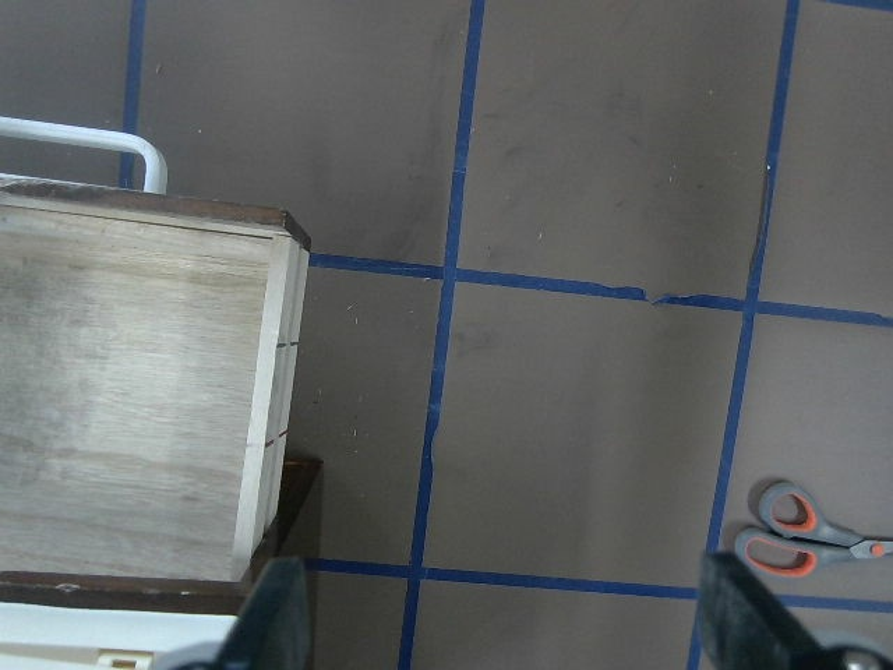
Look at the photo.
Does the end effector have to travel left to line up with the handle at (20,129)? yes
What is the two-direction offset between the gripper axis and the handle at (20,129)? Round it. The sideways and vertical offset from the gripper's axis to the handle at (20,129) is 24 centimetres to the left and 15 centimetres up.
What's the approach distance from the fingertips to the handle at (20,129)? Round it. The approach-axis offset between the TCP and the handle at (20,129) is 19 centimetres.
